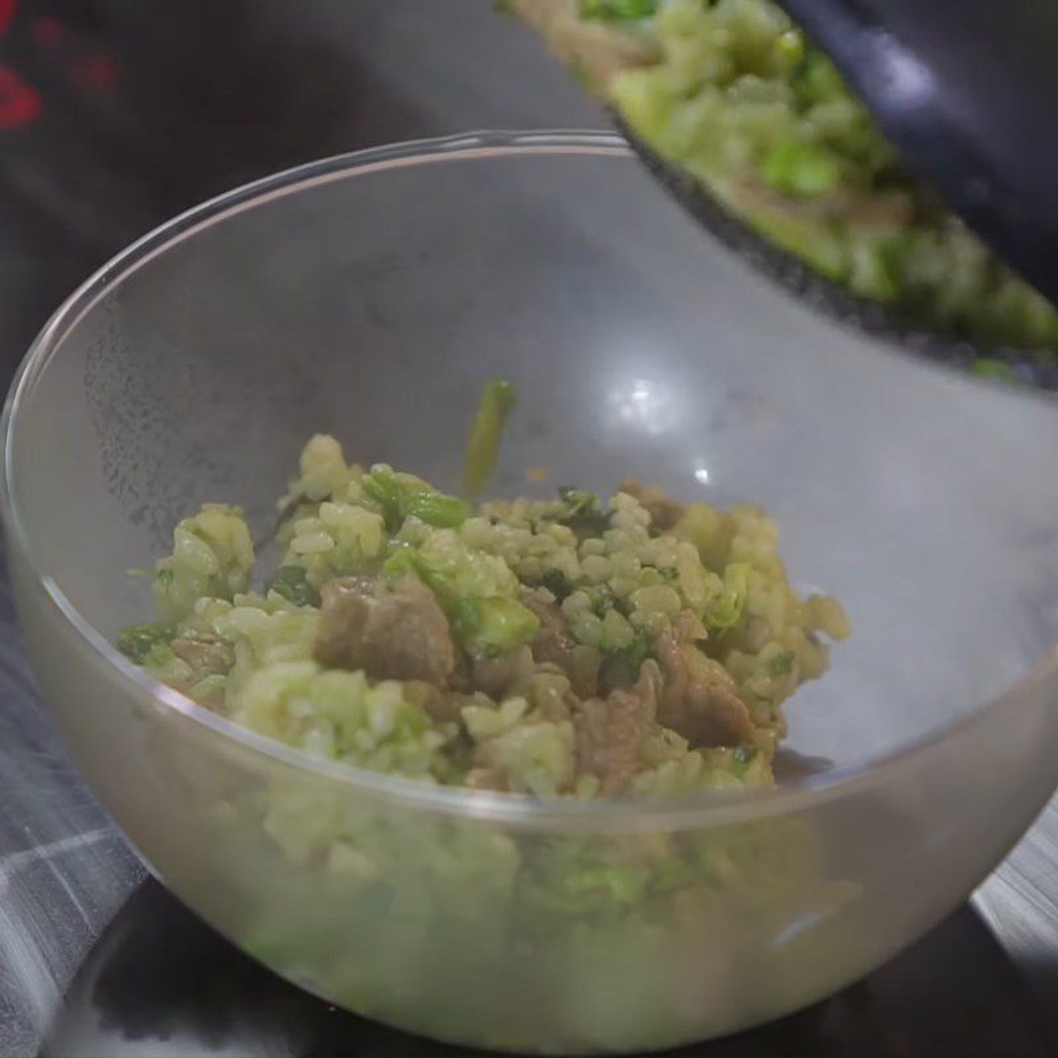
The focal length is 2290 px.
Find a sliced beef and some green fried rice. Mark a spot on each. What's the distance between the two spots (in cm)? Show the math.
Sliced beef: at (385, 630), depth ≈ 40.1 cm
Green fried rice: at (493, 632), depth ≈ 41.3 cm
Gap across the image ≈ 1.9 cm
Depth gap = 41.3 - 40.1 = 1.2 cm
Distance = √(gap across the image² + depth gap²) = √(1.9² + 1.2²) = 2.2 cm
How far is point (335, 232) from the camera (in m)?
0.498
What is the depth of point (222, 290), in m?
0.485
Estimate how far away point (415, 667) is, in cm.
40.4
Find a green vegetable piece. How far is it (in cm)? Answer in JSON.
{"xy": [487, 435], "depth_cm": 51.4}
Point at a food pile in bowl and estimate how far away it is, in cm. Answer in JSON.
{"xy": [499, 716], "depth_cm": 39.2}
